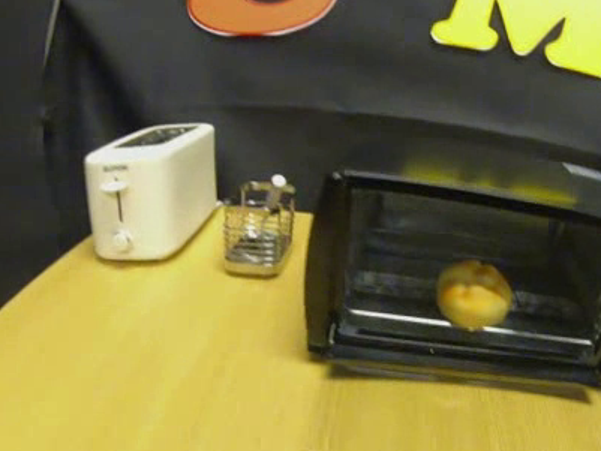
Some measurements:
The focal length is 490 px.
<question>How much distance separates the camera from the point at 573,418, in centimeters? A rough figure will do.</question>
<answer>31 centimeters from the camera.</answer>
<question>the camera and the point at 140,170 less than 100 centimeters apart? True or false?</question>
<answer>True.</answer>
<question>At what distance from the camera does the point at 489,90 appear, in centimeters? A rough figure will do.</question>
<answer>It's about 71 centimeters away.</answer>
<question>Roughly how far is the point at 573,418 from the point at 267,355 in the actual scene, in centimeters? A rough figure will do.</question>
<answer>About 28 centimeters, straight-line.</answer>
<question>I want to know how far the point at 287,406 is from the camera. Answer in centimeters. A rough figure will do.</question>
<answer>Its depth is about 35 centimeters.</answer>
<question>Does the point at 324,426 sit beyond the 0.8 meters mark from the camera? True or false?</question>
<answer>False.</answer>
